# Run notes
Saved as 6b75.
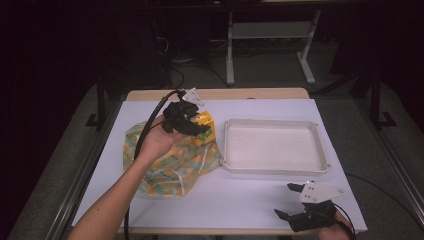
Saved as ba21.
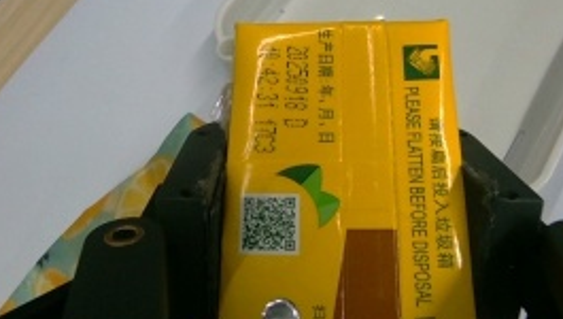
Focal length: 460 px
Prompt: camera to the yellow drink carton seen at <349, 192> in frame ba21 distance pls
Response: The camera sees the yellow drink carton seen at <349, 192> in frame ba21 at a depth of 8.2 centimeters.

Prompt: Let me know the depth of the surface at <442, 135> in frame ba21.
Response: The distance from the camera to the surface at <442, 135> in frame ba21 is 8.4 centimeters.

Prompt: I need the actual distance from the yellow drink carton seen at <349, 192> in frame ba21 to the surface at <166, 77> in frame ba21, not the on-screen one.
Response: The surface at <166, 77> in frame ba21 lies at a distance from the yellow drink carton seen at <349, 192> in frame ba21 of about 26.1 centimeters.

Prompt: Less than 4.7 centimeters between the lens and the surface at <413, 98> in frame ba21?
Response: no

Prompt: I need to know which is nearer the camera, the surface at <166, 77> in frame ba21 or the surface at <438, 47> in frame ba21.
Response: Weighing the surface at <166, 77> in frame ba21 against the surface at <438, 47> in frame ba21 for camera distance, the nearer is the surface at <438, 47> in frame ba21.

